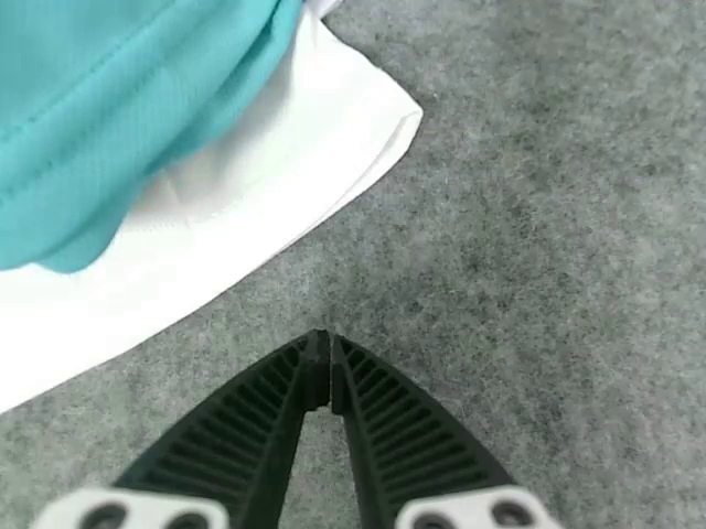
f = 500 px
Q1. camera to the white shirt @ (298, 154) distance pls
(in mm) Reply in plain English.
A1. The distance from the camera to the white shirt @ (298, 154) is 143 millimetres.

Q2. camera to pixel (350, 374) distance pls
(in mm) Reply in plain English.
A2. The distance from the camera to pixel (350, 374) is 109 millimetres.

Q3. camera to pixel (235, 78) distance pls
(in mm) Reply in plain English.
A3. The distance from the camera to pixel (235, 78) is 132 millimetres.

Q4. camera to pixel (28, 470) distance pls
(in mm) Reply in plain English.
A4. The distance from the camera to pixel (28, 470) is 137 millimetres.

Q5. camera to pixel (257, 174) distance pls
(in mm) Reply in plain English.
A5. The distance from the camera to pixel (257, 174) is 143 millimetres.

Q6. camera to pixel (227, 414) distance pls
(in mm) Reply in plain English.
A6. The distance from the camera to pixel (227, 414) is 92 millimetres.

